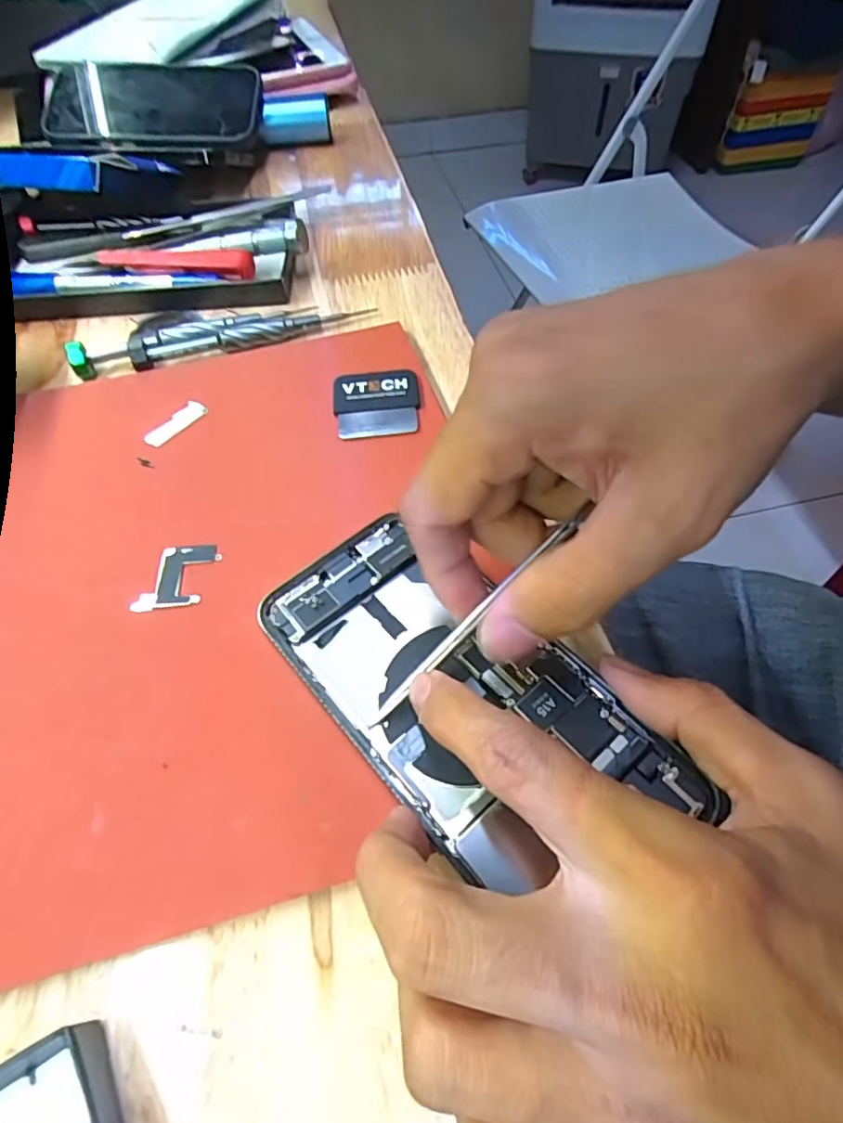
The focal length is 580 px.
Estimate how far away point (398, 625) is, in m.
0.181
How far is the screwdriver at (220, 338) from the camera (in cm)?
29.5
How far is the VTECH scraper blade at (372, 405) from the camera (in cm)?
26.7
